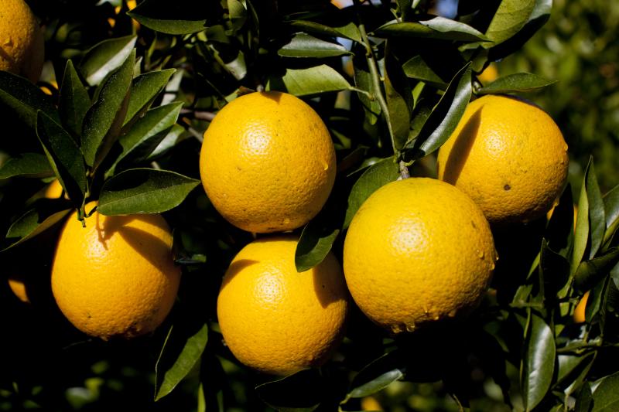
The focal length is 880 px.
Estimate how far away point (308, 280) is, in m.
0.484
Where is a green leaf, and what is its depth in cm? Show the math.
Position in the image: (107, 114)
Endpoints: (87, 164), (132, 49)
Size in the image = √((132 − 87)² + (164 − 49)²) = 123 px
True size ≈ 6.6 cm
Depth = focal length × true size / size in the image = 880 × 6.6 / 123 = 47.2 cm
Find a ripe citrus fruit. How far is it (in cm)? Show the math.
Position in the image: (418, 253)
Endpoints: (360, 308), (472, 201)
Size in the image = √((472 − 360)² + (308 − 201)²) = 155 px
True size ≈ 7.8 cm
Depth = focal length × true size / size in the image = 880 × 7.8 / 155 = 44.3 cm
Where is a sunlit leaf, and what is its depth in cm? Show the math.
Position in the image: (105, 58)
Endpoints: (83, 76), (134, 35)
Size in the image = √((134 − 83)² + (76 − 35)²) = 65 px
True size ≈ 4.1 cm
Depth = focal length × true size / size in the image = 880 × 4.1 / 65 = 55.5 cm
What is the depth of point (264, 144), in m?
0.462
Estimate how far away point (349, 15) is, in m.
0.528
